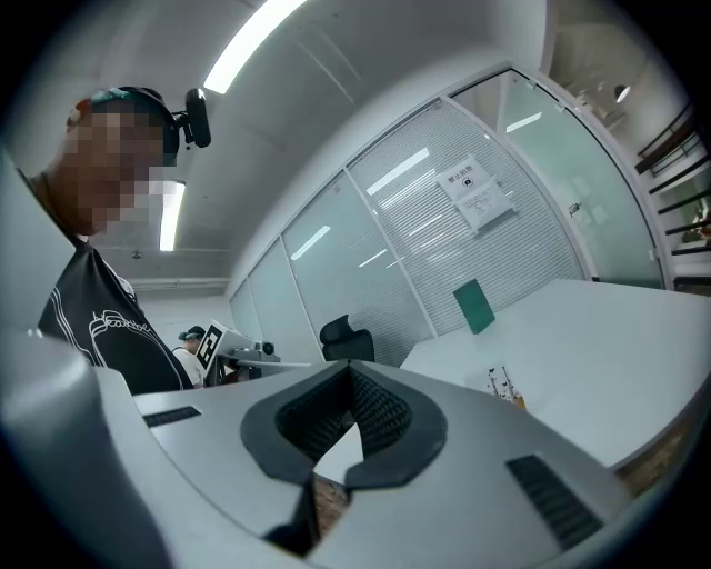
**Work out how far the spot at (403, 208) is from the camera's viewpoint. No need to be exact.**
117 cm

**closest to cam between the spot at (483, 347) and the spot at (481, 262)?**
the spot at (483, 347)

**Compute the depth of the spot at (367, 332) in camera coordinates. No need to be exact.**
111 cm

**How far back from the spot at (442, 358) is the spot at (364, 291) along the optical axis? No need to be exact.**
66 cm

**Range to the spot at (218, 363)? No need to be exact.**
15 cm

